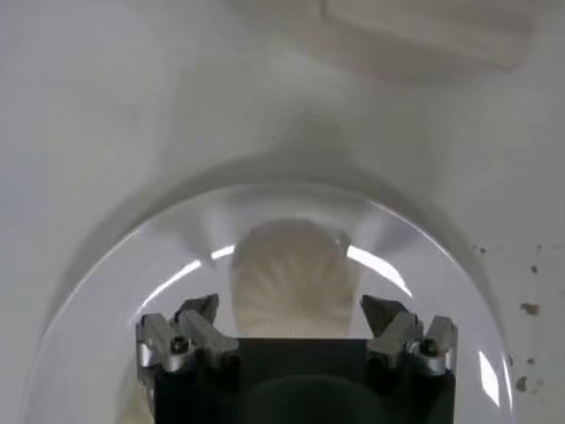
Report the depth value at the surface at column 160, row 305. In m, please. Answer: 0.238
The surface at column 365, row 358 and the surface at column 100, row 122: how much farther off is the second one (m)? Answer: 0.095
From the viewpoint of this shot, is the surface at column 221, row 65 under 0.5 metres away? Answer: Yes
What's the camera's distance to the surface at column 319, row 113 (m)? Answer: 0.264
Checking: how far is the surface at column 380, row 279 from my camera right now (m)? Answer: 0.257
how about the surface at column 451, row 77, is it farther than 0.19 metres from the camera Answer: Yes
